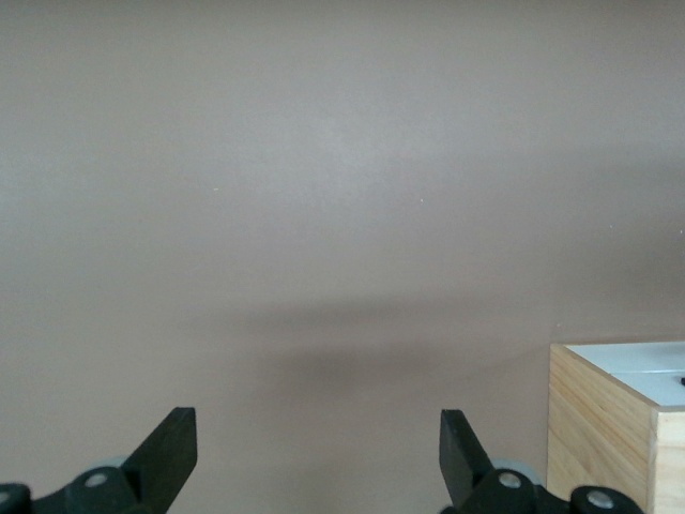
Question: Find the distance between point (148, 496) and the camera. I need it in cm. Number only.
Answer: 11.6

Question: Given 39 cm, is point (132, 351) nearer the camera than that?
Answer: no

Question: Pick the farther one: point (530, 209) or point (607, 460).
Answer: point (530, 209)

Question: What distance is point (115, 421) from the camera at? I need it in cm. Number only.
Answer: 59.1

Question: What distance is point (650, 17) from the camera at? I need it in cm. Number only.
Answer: 51.4

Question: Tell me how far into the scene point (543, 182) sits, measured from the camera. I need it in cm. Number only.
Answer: 54.3

